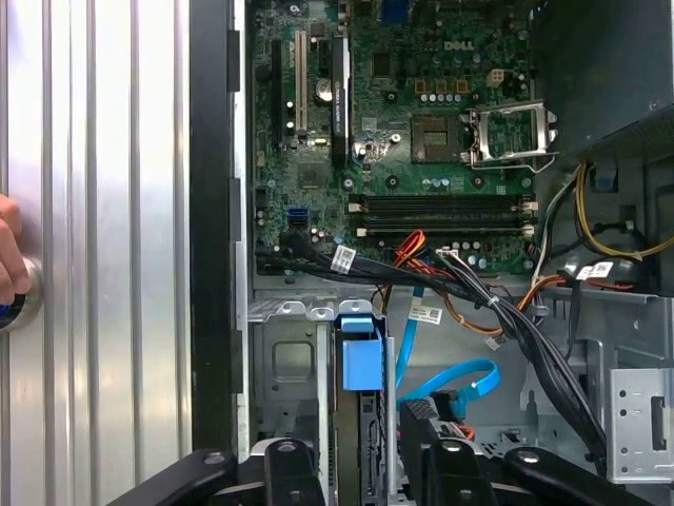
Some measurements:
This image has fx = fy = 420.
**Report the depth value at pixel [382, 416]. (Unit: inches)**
8.9 inches

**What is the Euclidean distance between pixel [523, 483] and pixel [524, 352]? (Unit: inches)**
8.1 inches

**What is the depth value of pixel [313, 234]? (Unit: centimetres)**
35.8 centimetres

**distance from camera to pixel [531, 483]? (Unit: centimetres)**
10.1 centimetres

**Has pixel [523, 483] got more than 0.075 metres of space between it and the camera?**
Yes

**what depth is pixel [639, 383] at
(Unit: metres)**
0.219 metres

